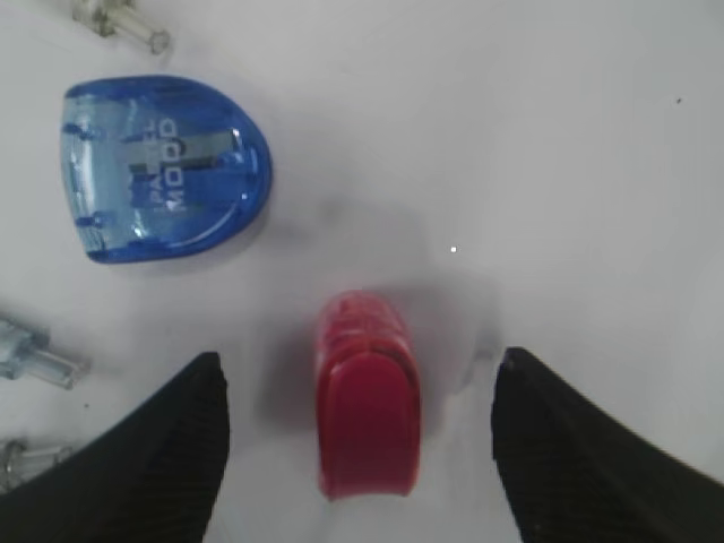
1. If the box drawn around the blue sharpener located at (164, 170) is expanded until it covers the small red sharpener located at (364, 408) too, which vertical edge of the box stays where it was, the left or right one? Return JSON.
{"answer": "left"}
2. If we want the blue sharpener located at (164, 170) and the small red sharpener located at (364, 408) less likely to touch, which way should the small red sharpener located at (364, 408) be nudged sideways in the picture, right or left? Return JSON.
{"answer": "right"}
